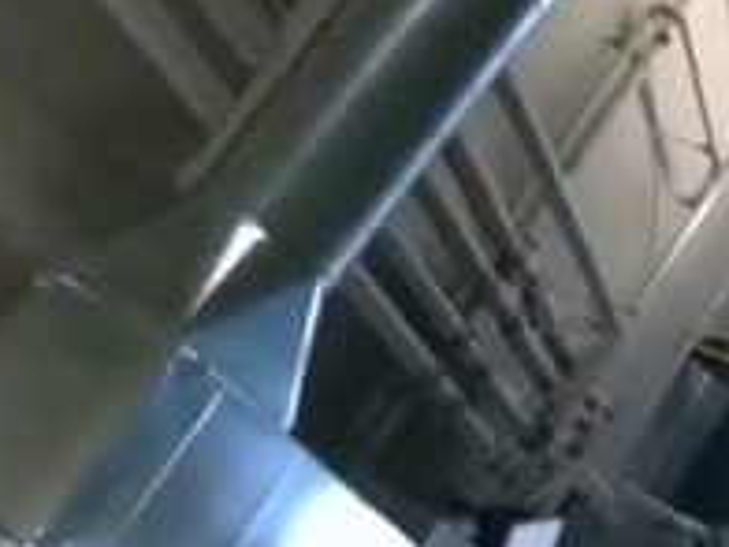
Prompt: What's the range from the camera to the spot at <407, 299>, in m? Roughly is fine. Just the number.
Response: 3.58

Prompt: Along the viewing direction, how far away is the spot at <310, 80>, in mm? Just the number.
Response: 2557

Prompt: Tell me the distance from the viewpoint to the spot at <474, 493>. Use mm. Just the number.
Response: 4065

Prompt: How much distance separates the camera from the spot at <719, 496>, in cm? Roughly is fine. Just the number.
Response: 500

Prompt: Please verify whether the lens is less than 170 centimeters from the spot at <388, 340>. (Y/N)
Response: N.

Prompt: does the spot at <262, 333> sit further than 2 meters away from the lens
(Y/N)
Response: Y.

